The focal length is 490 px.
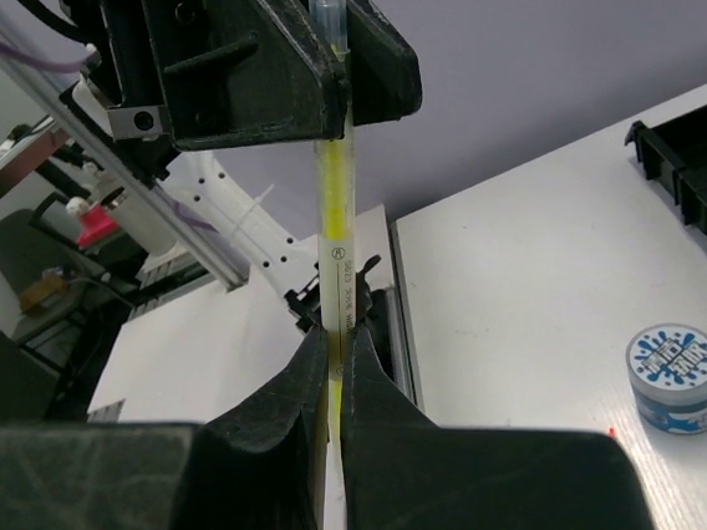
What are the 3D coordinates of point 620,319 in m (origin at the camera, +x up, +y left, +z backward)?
(-0.055, -0.270, -0.487)

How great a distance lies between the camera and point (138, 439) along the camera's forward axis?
0.033 meters

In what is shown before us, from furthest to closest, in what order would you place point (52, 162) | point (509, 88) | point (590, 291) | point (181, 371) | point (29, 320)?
point (29, 320), point (52, 162), point (181, 371), point (509, 88), point (590, 291)

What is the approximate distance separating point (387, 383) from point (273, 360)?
629 millimetres

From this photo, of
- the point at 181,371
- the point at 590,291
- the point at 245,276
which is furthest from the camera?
the point at 245,276

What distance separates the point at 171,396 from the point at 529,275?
0.564 metres

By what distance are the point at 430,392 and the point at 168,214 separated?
0.488 meters

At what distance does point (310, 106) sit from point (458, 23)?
626mm

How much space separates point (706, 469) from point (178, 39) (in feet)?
1.488

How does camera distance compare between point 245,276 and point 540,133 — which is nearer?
point 540,133

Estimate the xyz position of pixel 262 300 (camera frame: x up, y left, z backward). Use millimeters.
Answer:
(-60, 153, -820)

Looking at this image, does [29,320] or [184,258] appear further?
[29,320]

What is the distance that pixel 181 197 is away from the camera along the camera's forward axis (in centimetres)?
51.1

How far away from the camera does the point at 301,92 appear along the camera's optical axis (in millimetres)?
101

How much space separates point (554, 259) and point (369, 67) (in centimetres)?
52.8

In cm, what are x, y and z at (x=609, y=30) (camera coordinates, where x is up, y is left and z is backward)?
(31.4, -34.2, -64.9)

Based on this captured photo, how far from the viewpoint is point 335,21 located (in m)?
0.102

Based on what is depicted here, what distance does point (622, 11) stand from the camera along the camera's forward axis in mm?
634

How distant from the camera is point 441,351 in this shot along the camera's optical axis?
570 millimetres

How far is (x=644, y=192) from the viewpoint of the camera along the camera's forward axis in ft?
1.899

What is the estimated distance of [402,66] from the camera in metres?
0.100

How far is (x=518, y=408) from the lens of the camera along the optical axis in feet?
1.561

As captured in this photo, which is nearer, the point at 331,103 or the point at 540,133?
the point at 331,103
